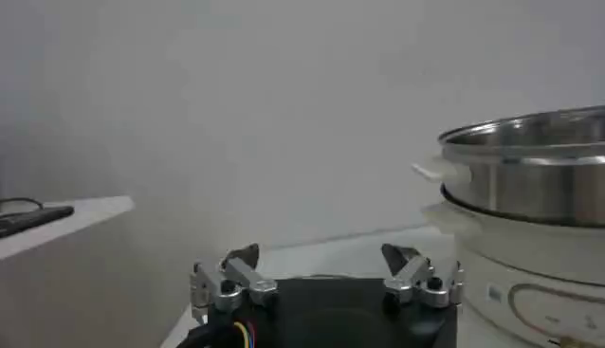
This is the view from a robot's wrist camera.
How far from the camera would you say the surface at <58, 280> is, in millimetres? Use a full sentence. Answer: The estimated depth of the surface at <58, 280> from the camera is 817 mm.
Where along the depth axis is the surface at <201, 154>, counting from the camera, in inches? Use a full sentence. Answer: Relative to the camera, the surface at <201, 154> sits at a depth of 28.1 in.
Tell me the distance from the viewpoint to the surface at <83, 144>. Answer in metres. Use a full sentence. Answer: The surface at <83, 144> has a depth from the camera of 0.728 m.
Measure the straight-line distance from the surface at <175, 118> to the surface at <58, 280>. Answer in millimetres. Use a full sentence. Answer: The vector from the surface at <175, 118> to the surface at <58, 280> has a length of 555 mm.
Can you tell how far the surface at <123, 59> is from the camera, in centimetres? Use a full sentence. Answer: In camera coordinates, the surface at <123, 59> has a depth of 68.0 cm.
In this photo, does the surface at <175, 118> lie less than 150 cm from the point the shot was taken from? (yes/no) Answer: yes
